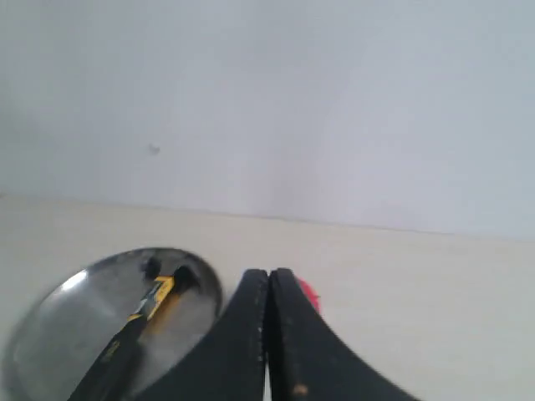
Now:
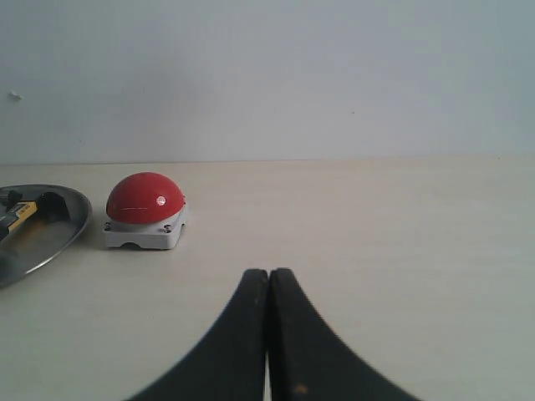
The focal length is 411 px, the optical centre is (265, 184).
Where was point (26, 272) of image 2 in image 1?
hidden
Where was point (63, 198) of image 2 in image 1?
[197, 277]
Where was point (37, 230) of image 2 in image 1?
[174, 316]
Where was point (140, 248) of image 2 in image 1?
hidden
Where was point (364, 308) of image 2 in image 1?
out of view
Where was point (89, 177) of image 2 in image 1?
[218, 239]
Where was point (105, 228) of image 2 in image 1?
hidden
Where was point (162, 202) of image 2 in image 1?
hidden
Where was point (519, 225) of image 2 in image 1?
out of view
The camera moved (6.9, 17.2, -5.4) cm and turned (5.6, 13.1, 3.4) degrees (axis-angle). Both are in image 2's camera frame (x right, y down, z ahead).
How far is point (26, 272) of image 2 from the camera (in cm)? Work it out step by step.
Match in image 1: hidden, so can't triangulate
Depth by eye ~ 44.1 cm
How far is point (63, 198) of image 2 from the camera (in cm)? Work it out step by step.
Match in image 1: (197, 277)
Lens distortion: small
Without the rotation = (197, 277) rotated by (-5.6, -13.1, -3.4) degrees = (99, 336)
Shift in y = 336 - 198 = 138 px
Pixels from centre = 336 - 184 = 152 px
Depth = (focal length * move down - pixels from centre * move ahead) / shift = (411 * 17.2 - 152 * (-5.4)) / 138 = (7069.2 - (-820.8)) / 138 = 7890 / 138 = 57.2 cm
